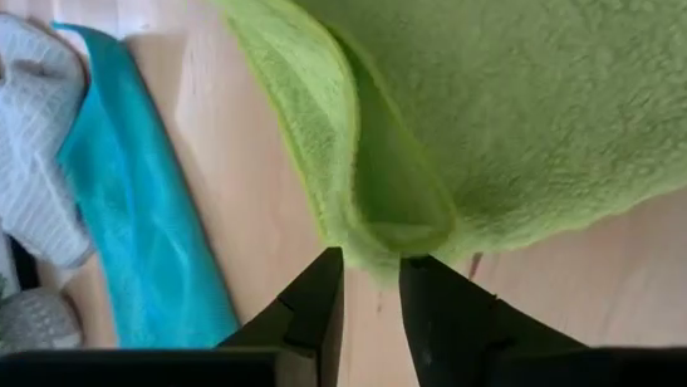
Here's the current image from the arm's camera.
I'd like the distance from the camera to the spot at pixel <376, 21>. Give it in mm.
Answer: 147 millimeters.
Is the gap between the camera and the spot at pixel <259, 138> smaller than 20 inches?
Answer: Yes.
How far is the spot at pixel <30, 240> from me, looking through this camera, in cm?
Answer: 35.7 centimeters.
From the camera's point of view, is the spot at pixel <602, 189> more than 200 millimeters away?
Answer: No.
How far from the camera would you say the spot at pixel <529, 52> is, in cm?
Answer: 12.3 centimeters.
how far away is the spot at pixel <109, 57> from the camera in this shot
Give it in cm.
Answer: 23.9 centimeters.
